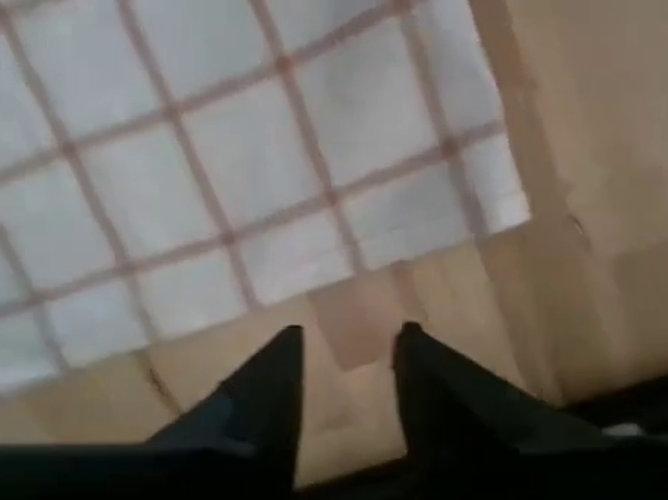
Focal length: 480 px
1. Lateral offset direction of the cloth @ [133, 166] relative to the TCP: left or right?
Left, that's it.
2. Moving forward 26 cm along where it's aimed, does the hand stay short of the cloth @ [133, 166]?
no
